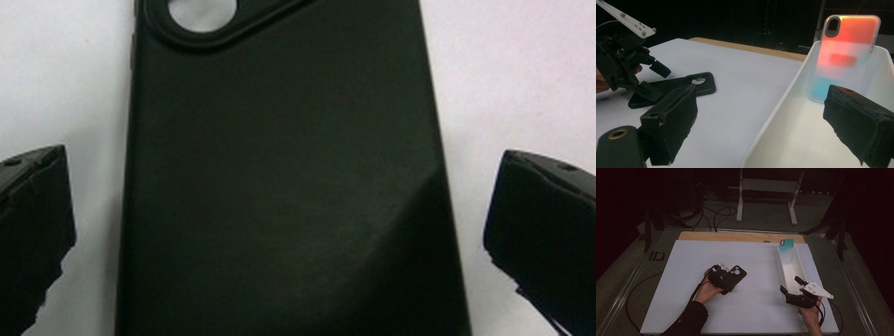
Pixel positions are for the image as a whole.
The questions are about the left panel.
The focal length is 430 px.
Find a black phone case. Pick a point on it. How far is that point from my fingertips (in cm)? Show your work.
Where the fingertips would meet: pixel (275, 177), depth ≈ 11.4 cm
Black phone case: pixel (284, 208), depth ≈ 9.7 cm
Forward = object depth − fingertip depth = 9.7 − 11.4 = -1.7 cm
Right of the fingertips ≈ 0.1 cm
Down from the fingertips ≈ 0.6 cm
Straight-line distance = √(forward² + right² + down²) = √((-1.7)² + 0.1² + 0.6²) = 1.8 cm
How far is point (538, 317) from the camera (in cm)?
10.1
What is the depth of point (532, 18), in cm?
12.5
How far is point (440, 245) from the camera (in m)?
0.096
